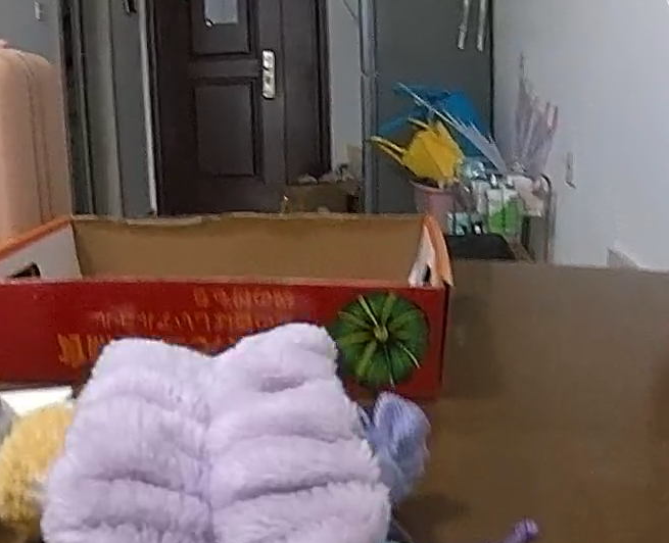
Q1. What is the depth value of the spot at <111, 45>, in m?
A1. Maybe 4.135 meters.

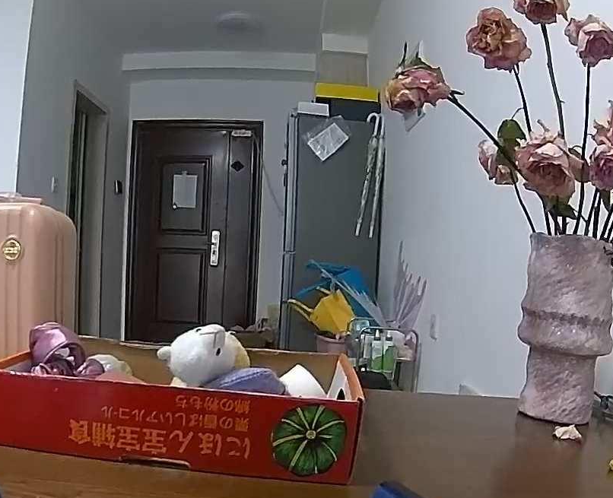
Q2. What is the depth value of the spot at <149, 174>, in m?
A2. Maybe 4.966 meters.

